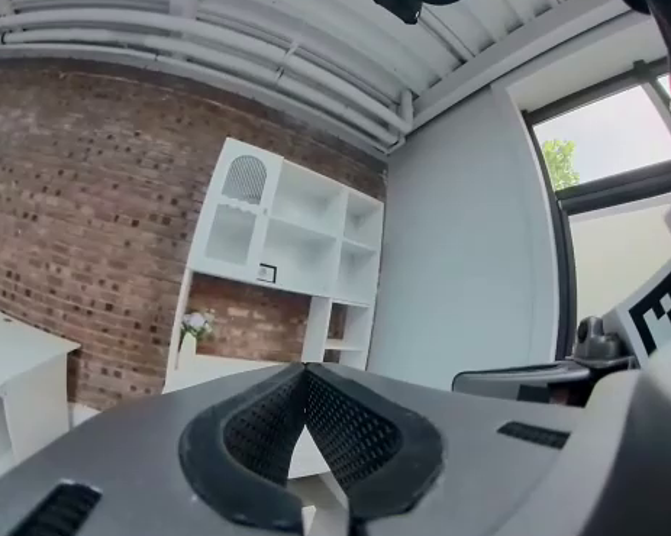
pixel (313, 102) depth from viewpoint - 118 centimetres
pixel (438, 203) depth estimate - 132 centimetres
larger camera distance pixel (332, 57) or pixel (281, 58) - Pixel (332, 57)
pixel (247, 294) distance from viewpoint - 112 centimetres
